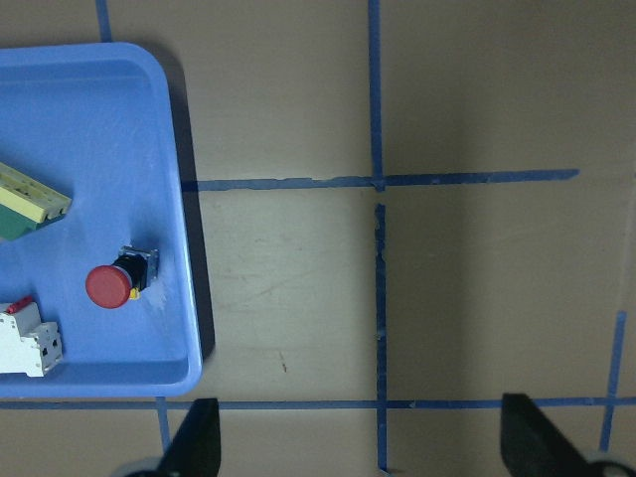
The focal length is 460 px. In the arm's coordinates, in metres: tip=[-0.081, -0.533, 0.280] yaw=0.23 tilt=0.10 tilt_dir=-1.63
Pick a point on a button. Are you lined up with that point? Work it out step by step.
Button: at (109, 285)
Where the gripper would land: (344, 235)
Error right in the picture ≈ -0.198 m
Error up in the picture ≈ -0.024 m
Picture right, in the arm's axes = (cos(yaw), sin(yaw)) = (cos(0.23), sin(0.23)) = (0.974, 0.228)
Picture up, in the arm's axes = (-sin(yaw), cos(yaw)) = (-0.228, 0.974)
Move = error right × picture right + error up × picture up = -0.198 × (0.974, 0.228) + (-0.024) × (-0.228, 0.974) = (-0.187, -0.069) m
Target = tip + move = (-0.081, -0.533) + (-0.187, -0.069) = (-0.268, -0.602) m
Distance to move = √((-0.187)² + (-0.069)²) = 0.199 m
Lined up (within 0.02 m)? 0.199 ≥ 0.02, so no
